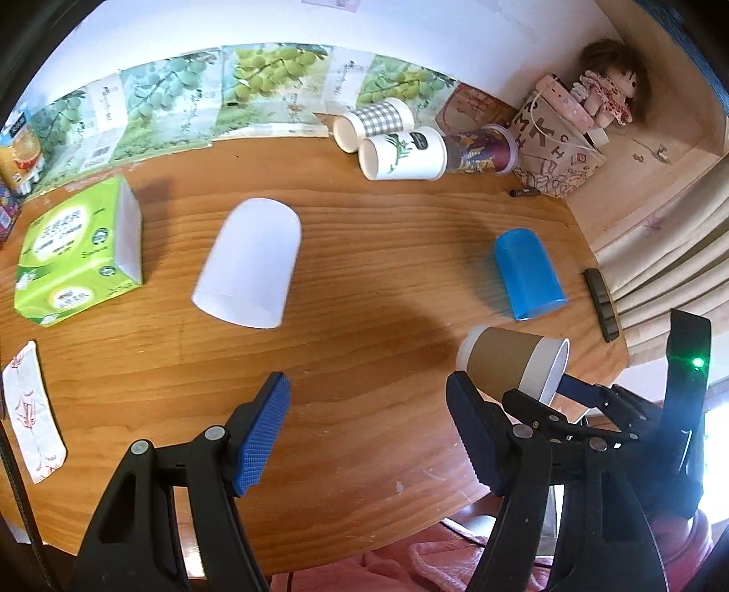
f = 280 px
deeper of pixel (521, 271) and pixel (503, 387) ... Pixel (521, 271).
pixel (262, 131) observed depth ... 0.288 meters.
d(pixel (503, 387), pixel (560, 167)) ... 0.474 meters.
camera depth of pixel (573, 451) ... 0.065 meters.
